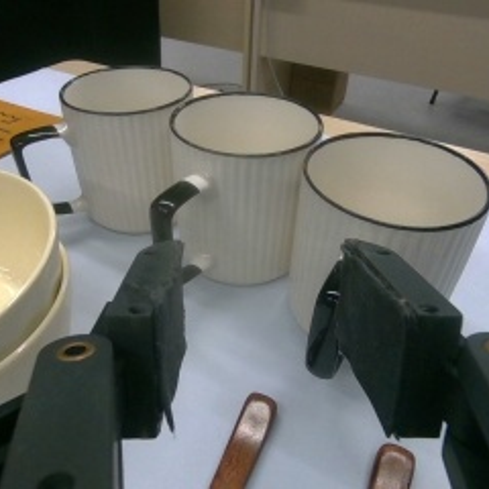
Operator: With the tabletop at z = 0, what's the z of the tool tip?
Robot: I'd estimate 12.4 cm.
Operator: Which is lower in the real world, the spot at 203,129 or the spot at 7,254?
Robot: It's the spot at 7,254.
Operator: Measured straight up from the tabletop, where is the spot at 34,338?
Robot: Its height is 6.3 cm.
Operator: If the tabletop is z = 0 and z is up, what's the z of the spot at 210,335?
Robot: It's 0.0 cm up.
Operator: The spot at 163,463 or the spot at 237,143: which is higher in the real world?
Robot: The spot at 237,143 is higher.
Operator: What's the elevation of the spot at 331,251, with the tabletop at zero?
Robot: It's 7.3 cm up.
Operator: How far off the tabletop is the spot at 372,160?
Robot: Its height is 8.3 cm.
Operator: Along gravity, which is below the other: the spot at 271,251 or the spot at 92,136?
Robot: The spot at 271,251 is lower.
